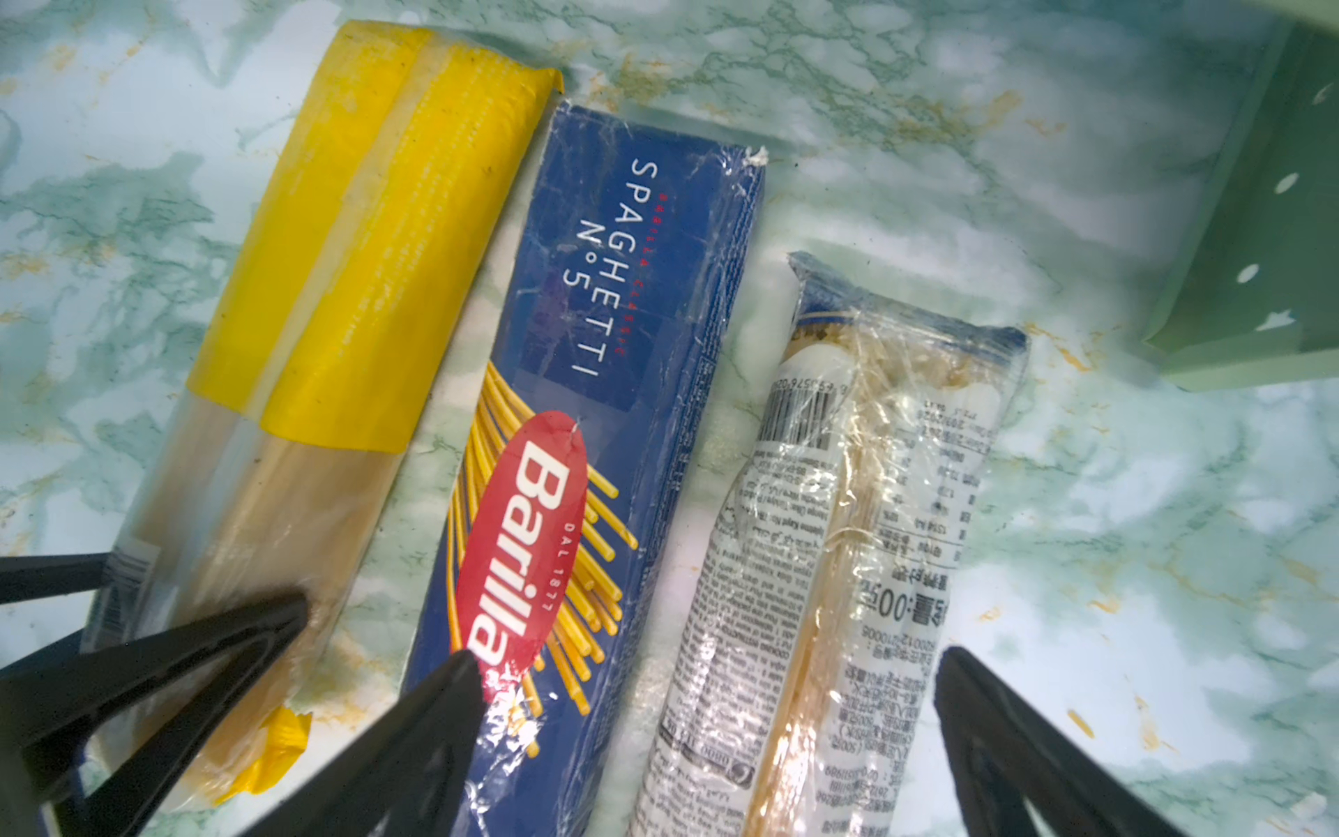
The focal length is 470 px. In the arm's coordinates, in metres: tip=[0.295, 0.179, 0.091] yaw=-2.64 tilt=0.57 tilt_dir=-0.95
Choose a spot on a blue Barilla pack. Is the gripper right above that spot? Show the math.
Blue Barilla pack: at (634, 242)
Going straight down, the gripper lands at: (705, 602)
Gap right in the picture: about -0.023 m
Gap up in the picture: about 0.106 m
Picture right, in the arm's axes = (cos(yaw), sin(yaw)) = (cos(-2.64), sin(-2.64)) = (-0.877, -0.481)
Picture up, in the arm's axes = (-sin(yaw), cos(yaw)) = (0.481, -0.877)
Move = gap right * picture right + gap up * picture up = -0.023 * (-0.877, -0.481) + 0.106 * (0.481, -0.877) = (0.071, -0.082) m
Goal = tip + move = (0.295, 0.179) + (0.071, -0.082) = (0.366, 0.097) m
Length of the move = sqrt(0.071^2 + (-0.082)^2) = 0.108 m
Lined up (within 0.02 m)? 0.108 >= 0.02, so no
